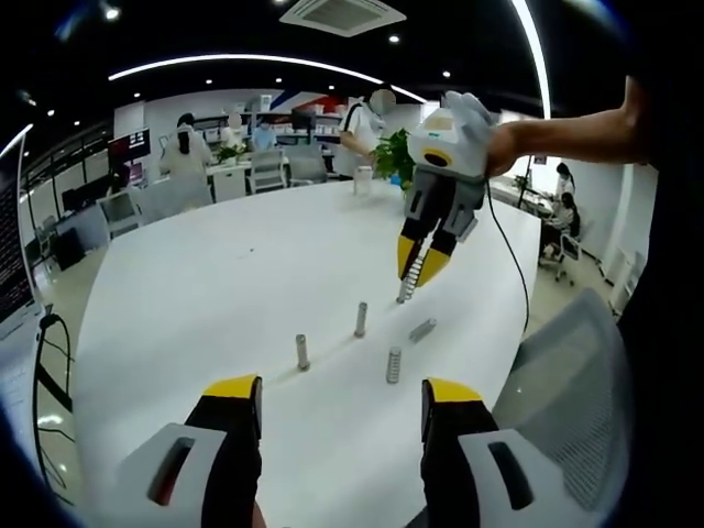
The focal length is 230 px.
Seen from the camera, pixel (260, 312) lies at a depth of 0.36 m.
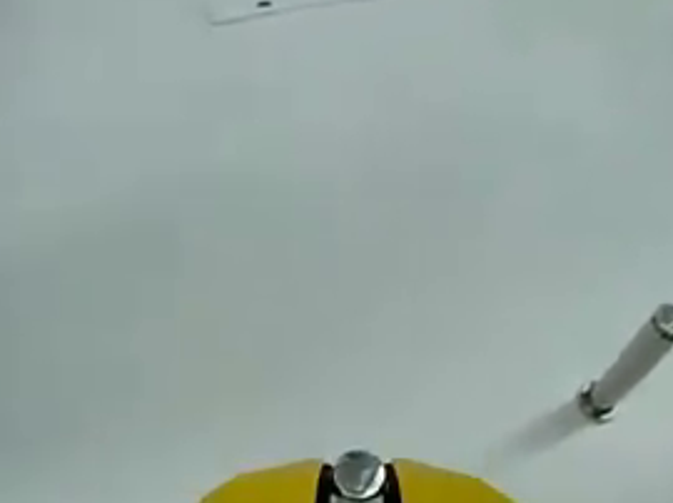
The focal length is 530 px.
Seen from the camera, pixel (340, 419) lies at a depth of 0.17 m.
